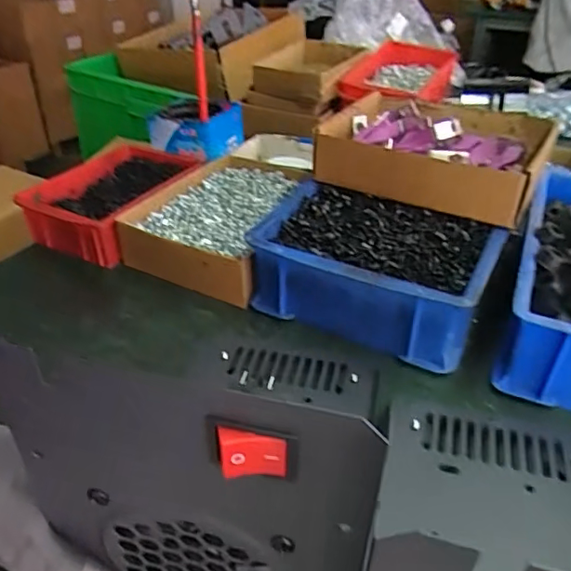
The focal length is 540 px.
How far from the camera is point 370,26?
1086 millimetres

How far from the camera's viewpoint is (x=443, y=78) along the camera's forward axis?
922 millimetres

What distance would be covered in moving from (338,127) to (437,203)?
16.4 centimetres

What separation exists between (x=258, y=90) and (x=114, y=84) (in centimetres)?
42.9

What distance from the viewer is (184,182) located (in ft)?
2.160

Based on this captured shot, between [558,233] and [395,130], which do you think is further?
[395,130]

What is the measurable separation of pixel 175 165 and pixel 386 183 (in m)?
0.287

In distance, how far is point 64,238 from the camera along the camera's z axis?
1.950 ft

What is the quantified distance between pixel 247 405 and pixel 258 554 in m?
0.093

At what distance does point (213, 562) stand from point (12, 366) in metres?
0.301

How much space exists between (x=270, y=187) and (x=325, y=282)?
25.3cm

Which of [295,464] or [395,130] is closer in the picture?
[295,464]

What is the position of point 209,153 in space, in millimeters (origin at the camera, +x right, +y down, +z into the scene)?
(-101, -176, 717)

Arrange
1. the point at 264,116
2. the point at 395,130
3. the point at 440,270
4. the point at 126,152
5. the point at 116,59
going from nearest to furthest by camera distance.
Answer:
1. the point at 440,270
2. the point at 395,130
3. the point at 126,152
4. the point at 264,116
5. the point at 116,59

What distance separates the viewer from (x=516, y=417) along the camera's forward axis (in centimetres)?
41.7

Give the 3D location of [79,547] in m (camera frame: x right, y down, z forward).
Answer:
(-0.101, 0.128, 0.263)

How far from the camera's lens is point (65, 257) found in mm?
624

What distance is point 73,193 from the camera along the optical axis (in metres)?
0.670

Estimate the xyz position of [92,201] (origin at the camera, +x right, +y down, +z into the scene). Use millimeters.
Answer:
(-238, -104, 662)

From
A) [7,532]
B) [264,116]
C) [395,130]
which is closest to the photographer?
[7,532]

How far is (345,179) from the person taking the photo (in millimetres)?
576

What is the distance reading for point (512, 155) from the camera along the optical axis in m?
0.567
